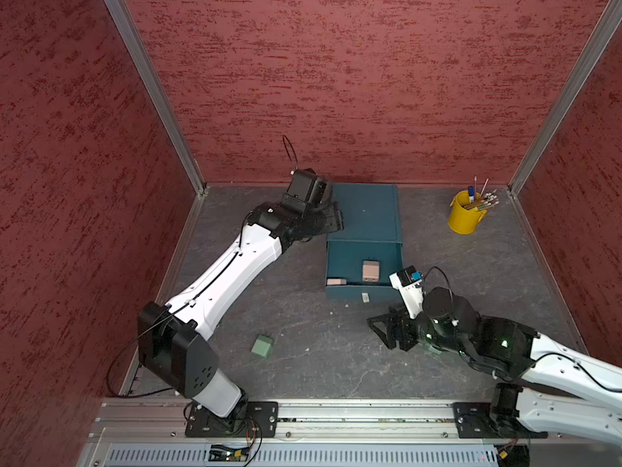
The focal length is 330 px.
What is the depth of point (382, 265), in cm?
83.4
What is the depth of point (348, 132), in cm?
108.7
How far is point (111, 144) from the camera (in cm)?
80.1
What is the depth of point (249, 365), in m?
0.833
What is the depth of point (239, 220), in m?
1.136
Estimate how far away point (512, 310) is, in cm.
93.7
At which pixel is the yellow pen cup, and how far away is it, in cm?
(463, 220), 105.9 cm
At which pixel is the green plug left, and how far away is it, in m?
(263, 346), 0.842 m
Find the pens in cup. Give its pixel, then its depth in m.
(484, 199), 0.968 m
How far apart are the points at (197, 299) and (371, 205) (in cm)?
52.7
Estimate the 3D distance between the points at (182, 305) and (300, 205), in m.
0.249
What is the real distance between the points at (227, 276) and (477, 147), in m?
0.975
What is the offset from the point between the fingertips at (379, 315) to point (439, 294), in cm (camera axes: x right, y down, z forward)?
8.1, -8.3, -16.4
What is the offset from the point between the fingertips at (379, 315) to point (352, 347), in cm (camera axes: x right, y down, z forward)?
-5.5, 12.9, 15.2
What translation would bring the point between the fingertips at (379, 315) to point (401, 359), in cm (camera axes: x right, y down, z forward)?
7.0, 15.3, 13.3
